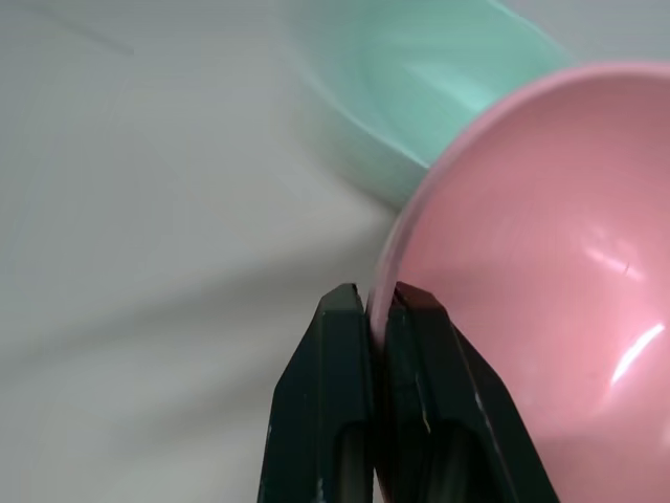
please estimate depth for the surface at <182, 424>
Tell me briefly. Answer: 132 mm or so.
please estimate depth for the surface at <325, 361>
Tell me briefly. Answer: 65 mm or so.
please estimate depth for the pink bowl at <534, 272>
Tell me briefly. Answer: 128 mm or so.
please estimate depth for the surface at <336, 199>
Tell me briefly. Answer: 194 mm or so.
please estimate depth for the surface at <645, 384>
Tell me briefly. Answer: 135 mm or so.
please estimate depth for the surface at <648, 394>
Tell me briefly. Answer: 134 mm or so.
Tell me the distance between the camera and the surface at <595, 392>. Tell me briefly. Answer: 133 mm from the camera.
distance camera the surface at <315, 191>
Tell me briefly. Answer: Around 193 mm.
